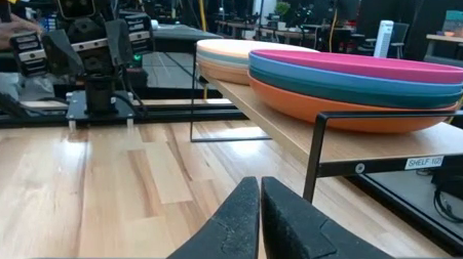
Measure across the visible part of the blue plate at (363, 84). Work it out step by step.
Real span ~ 17.2 cm
Opposite edges: (249, 64), (456, 94)
Apparent span = sqrt((456 - 249)**2 + (94 - 64)**2) = 209 px
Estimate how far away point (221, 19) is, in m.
4.526
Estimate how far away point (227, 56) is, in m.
0.432
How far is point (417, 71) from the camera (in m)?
0.248
